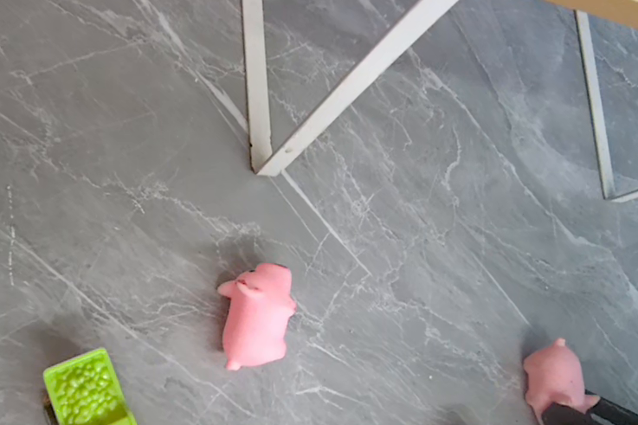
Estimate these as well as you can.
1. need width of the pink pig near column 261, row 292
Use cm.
3.1 cm
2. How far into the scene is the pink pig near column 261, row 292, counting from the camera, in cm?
26.0 cm
